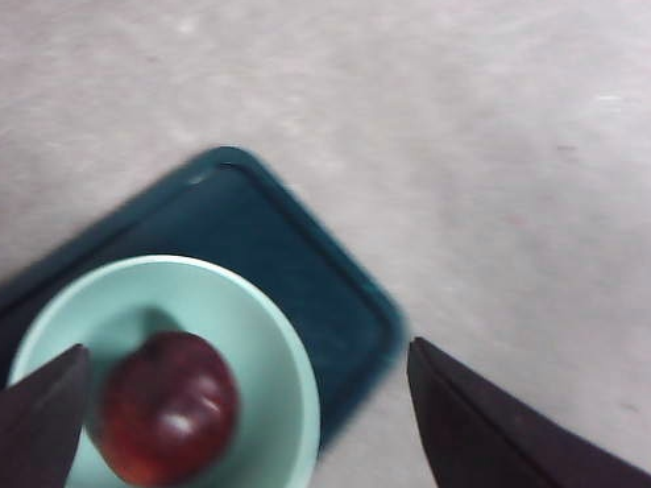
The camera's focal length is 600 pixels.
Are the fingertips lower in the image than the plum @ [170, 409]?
No.
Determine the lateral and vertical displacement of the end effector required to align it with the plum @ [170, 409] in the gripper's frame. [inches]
The alignment correction needed for the plum @ [170, 409] in the gripper's own frame is 1.4in to the left and 3.7in down.
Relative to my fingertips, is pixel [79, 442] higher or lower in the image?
In the image, pixel [79, 442] appears lower than the fingertips.
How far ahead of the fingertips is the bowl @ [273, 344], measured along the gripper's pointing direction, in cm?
About 13.3cm, forward only.
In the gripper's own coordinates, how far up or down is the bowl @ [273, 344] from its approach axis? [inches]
The up/down offset of the bowl @ [273, 344] from the tool axis, in the gripper frame, is 3.2in down.
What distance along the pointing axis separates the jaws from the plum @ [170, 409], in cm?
10.1cm or so.
